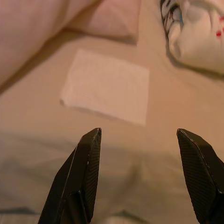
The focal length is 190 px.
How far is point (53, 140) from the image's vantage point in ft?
0.671

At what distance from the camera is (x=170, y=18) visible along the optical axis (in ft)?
1.110

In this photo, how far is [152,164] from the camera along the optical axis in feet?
0.706

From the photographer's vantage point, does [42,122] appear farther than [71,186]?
Yes

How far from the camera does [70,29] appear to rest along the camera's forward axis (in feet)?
0.915

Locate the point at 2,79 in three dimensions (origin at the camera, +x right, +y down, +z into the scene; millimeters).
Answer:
(-112, -33, 201)

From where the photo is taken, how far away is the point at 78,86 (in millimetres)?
230

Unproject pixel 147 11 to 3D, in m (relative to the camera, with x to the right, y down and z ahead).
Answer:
(0.073, -0.206, 0.383)

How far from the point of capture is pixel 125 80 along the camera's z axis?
0.824 feet

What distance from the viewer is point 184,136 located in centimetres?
10.0

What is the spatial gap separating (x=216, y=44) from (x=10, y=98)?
278 mm

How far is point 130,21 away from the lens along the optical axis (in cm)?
27.7

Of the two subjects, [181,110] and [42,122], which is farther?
[181,110]

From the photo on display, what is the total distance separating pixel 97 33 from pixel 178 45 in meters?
0.125

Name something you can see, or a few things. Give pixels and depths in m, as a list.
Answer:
- white paper square [108, 87]: 0.238 m

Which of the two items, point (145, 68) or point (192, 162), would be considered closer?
point (192, 162)

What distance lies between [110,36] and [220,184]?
0.268 meters

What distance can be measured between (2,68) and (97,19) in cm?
14.2
